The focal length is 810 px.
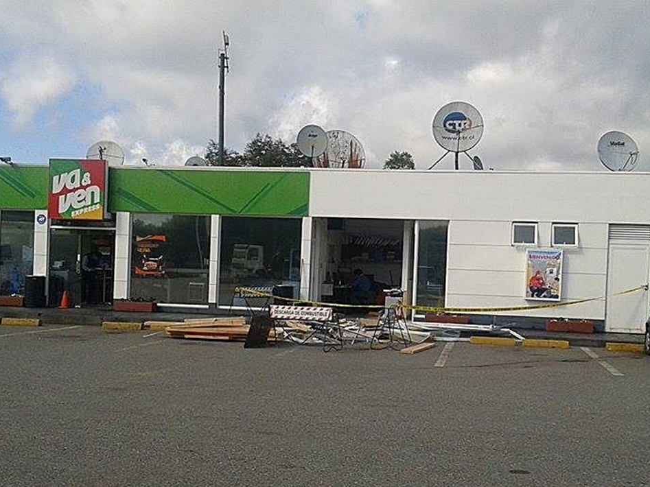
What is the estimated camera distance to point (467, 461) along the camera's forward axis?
23.6ft

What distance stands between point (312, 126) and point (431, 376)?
1228 cm

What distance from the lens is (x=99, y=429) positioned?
27.1 feet

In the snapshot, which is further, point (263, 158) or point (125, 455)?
point (263, 158)

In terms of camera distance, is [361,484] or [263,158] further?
[263,158]

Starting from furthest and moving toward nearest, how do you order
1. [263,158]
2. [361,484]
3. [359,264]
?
[263,158], [359,264], [361,484]

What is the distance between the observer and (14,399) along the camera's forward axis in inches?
384

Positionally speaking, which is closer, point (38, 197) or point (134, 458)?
point (134, 458)

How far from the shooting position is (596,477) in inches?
265

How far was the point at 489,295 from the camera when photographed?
2013cm

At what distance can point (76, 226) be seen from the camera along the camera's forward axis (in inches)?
891

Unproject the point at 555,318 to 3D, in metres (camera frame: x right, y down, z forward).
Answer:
(5.64, 1.84, 19.76)

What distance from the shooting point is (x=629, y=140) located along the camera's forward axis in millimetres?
21028

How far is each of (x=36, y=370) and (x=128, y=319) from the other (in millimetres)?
7857

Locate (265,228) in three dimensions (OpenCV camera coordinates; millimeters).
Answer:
(-1562, -409, 21448)

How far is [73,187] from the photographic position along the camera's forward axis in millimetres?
21950

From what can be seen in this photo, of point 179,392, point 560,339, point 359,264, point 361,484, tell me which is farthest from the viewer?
point 359,264

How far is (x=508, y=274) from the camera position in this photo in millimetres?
19972

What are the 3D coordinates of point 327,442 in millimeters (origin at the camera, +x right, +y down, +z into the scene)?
(27, 1927, 7824)

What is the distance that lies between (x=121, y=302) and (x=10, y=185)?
187 inches

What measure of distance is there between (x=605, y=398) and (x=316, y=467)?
5.43 meters

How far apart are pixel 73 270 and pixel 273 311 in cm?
853

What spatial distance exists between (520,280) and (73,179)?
1208 centimetres
